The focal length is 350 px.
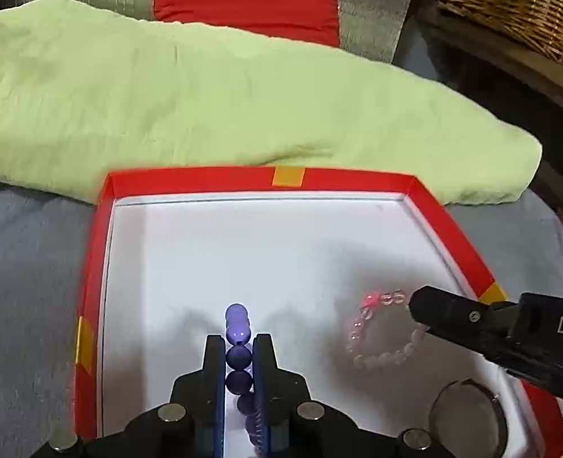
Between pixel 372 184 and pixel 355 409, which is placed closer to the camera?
pixel 355 409

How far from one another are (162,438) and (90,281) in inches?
4.73

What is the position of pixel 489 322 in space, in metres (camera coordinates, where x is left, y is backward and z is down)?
(-0.093, -0.129, 0.038)

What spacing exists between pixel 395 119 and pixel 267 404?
33.3 centimetres

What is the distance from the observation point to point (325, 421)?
0.241 ft

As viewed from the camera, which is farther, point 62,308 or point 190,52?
point 190,52

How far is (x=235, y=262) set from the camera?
0.710ft

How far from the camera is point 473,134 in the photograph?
0.367m

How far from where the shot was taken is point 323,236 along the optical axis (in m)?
0.254

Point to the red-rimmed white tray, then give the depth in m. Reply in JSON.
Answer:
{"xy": [90, 298], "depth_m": 0.151}

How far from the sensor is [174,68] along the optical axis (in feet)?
0.876

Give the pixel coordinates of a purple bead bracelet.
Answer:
(238, 337)

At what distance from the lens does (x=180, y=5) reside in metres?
0.599

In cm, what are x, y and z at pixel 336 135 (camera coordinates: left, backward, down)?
(-5.1, -30.2, -8.4)

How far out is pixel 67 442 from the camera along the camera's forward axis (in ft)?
0.177

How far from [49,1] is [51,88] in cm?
36.8

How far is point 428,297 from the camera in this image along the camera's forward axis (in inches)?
6.35

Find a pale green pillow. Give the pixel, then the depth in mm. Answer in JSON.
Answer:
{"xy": [121, 94], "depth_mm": 221}

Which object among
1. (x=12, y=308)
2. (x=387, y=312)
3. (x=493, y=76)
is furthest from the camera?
(x=493, y=76)

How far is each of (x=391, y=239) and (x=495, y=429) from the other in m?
0.164
